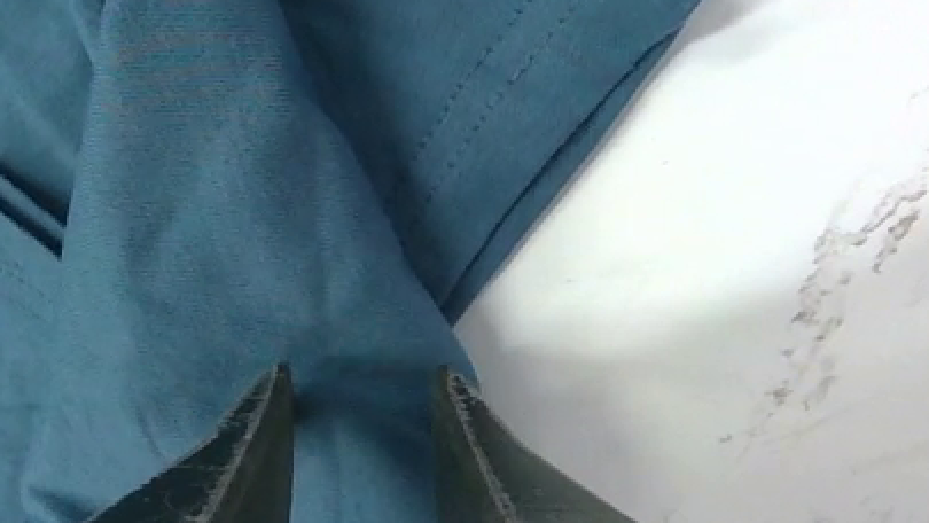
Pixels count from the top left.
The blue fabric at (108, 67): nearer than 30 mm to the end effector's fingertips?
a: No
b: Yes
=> a
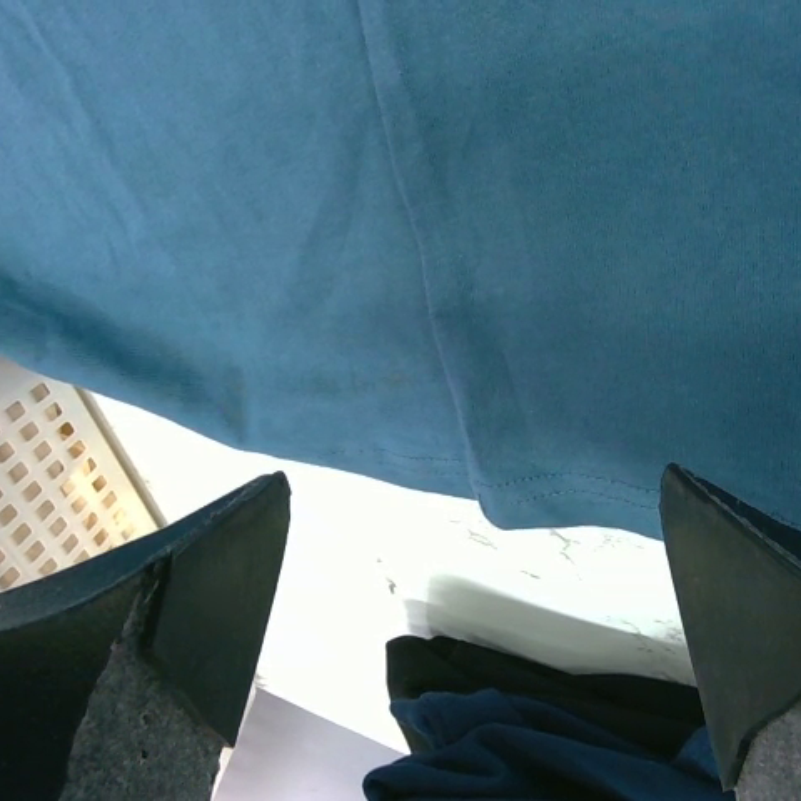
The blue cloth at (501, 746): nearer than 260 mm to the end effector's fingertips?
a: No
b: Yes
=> b
